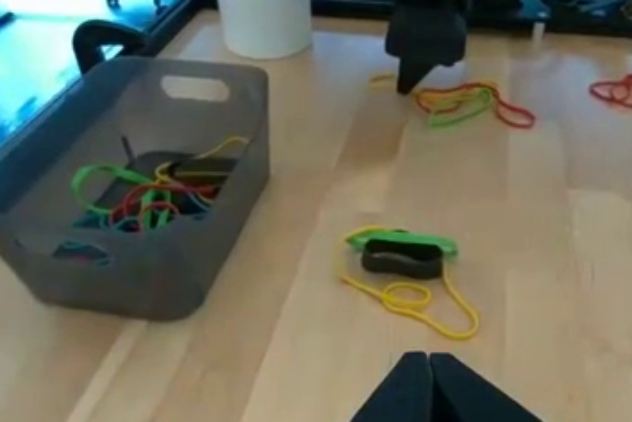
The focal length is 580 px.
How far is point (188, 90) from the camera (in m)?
0.457
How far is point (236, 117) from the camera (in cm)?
45.9
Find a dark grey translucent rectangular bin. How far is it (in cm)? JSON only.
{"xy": [120, 118], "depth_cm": 46.7}
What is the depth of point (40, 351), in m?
0.349
